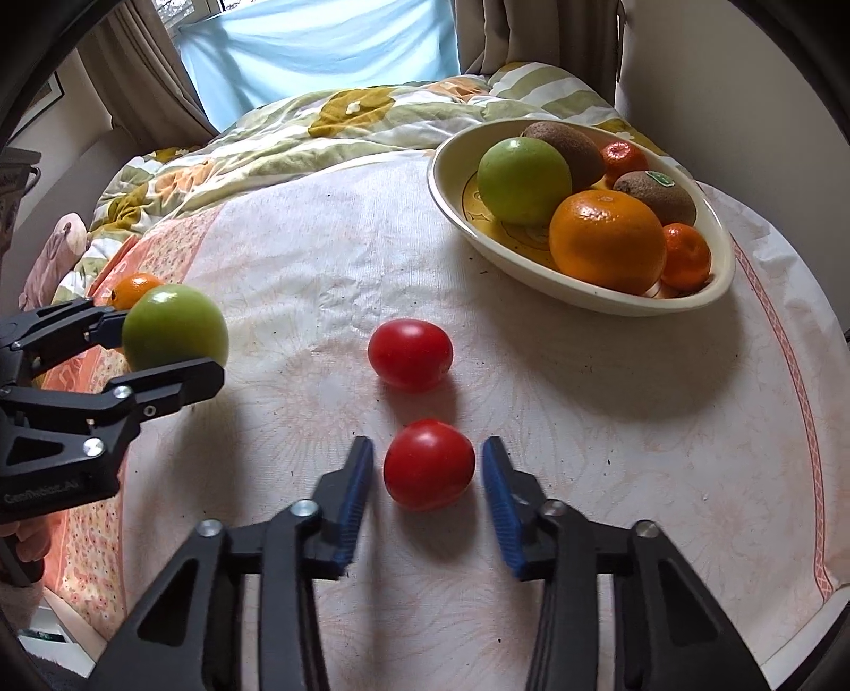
The side of the image the small red tomato located at <429, 464> must move toward to reach the cream oval bowl located at <584, 295> is the right.
Considering only the image's vertical axis, the way the cream oval bowl located at <584, 295> lies from the small red tomato located at <429, 464> is up.
